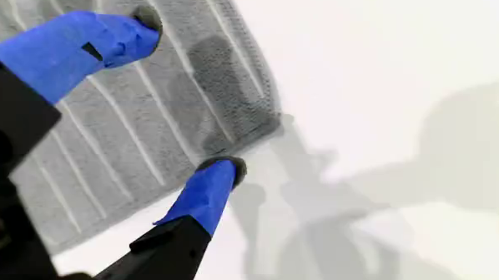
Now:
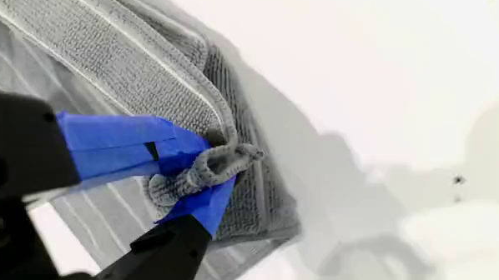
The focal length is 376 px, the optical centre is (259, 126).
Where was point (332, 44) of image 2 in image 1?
out of view
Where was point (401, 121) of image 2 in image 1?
out of view
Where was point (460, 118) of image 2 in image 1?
out of view
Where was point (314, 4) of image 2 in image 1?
out of view
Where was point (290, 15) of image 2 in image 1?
out of view
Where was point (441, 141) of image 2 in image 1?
out of view
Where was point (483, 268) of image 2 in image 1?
out of view
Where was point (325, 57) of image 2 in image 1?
out of view
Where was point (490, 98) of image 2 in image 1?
out of view
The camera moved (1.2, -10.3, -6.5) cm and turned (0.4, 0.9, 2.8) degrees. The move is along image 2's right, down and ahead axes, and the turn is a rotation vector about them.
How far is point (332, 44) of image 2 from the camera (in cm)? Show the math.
Same point in image 1: out of view, so can't triangulate
Depth: about 17.8 cm
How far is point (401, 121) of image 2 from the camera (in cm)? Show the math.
Same point in image 1: out of view, so can't triangulate
Depth: about 17.5 cm
